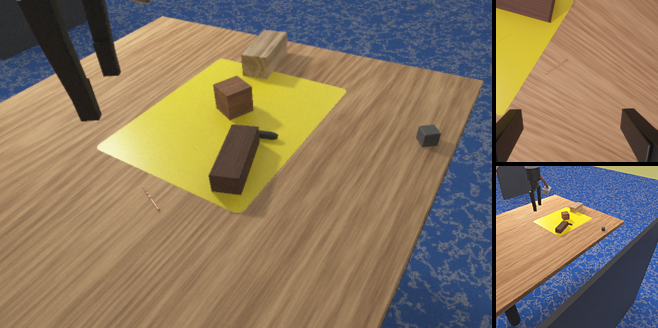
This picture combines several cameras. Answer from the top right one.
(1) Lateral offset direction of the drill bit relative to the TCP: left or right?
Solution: Easy: left.
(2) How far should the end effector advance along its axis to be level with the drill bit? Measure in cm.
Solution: Around 17.7 centimetres forward.
